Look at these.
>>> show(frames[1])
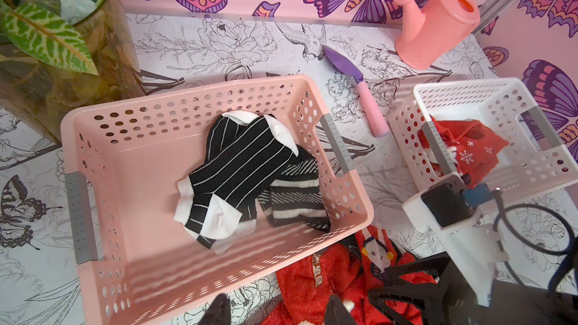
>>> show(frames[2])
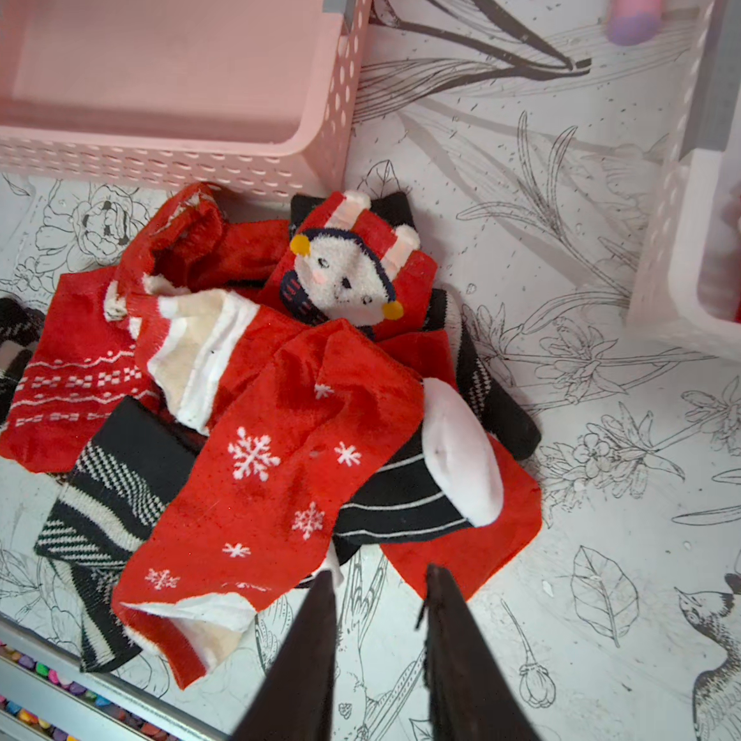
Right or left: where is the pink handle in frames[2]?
Right.
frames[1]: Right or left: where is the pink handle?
Right.
